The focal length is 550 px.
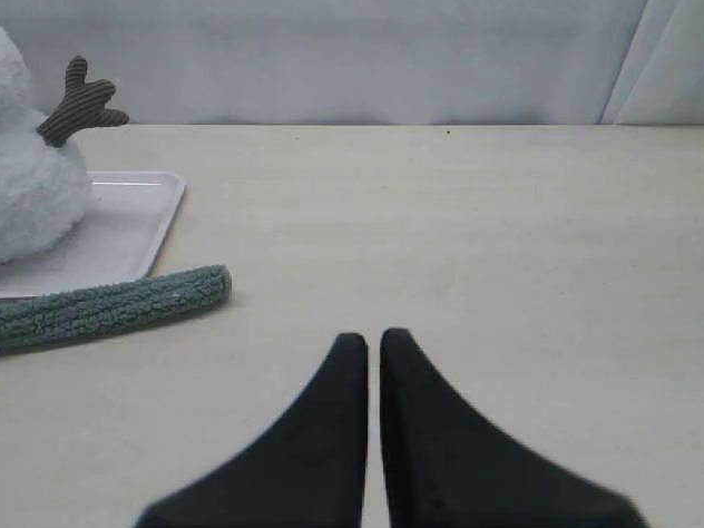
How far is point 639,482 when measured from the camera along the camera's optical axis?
0.302 metres

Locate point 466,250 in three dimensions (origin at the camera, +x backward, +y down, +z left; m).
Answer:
(-0.473, -0.012, -0.098)

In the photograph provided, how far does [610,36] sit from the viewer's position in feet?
2.104

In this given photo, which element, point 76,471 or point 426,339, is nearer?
point 76,471

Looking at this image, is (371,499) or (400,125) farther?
(400,125)

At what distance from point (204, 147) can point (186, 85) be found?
3.90 inches

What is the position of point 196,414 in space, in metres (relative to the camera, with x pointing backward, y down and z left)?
(-0.327, 0.088, 0.091)

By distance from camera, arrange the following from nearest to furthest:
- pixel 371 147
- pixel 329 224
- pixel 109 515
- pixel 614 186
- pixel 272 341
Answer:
pixel 109 515 → pixel 272 341 → pixel 329 224 → pixel 614 186 → pixel 371 147

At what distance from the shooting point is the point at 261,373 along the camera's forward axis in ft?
1.161

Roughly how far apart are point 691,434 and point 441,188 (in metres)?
0.311

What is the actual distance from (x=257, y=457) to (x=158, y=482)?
0.840 ft

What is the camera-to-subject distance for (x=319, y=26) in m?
0.624

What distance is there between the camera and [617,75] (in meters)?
0.672

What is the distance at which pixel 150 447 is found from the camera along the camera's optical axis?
309 mm

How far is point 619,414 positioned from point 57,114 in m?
0.435

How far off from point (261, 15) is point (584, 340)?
19.03 inches

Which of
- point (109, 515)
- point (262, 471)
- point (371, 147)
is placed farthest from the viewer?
point (371, 147)

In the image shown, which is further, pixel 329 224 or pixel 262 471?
pixel 329 224

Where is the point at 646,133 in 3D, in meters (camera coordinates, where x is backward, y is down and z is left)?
(-0.697, -0.166, -0.373)

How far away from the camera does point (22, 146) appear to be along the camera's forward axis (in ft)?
1.284

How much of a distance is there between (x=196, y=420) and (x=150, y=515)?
286 millimetres

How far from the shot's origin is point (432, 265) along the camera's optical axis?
452mm

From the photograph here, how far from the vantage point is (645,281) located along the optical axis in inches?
17.52
